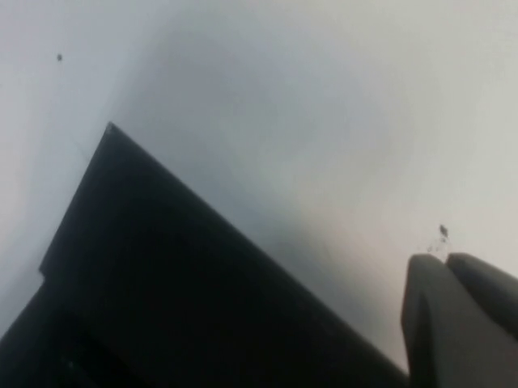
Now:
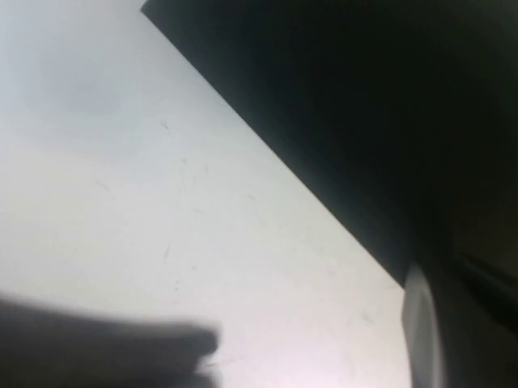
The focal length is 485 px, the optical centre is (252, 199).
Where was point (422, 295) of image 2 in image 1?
on the gripper
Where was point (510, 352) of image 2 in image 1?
on the gripper
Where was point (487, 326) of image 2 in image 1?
on the gripper
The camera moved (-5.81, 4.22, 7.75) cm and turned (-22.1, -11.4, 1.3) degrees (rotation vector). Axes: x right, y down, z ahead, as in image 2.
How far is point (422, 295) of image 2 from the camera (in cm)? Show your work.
Match in image 1: it moves with the camera, so can't triangulate
Depth ≈ 10.6 cm
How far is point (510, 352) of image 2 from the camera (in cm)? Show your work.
Match in image 1: it moves with the camera, so can't triangulate
Depth ≈ 7.4 cm
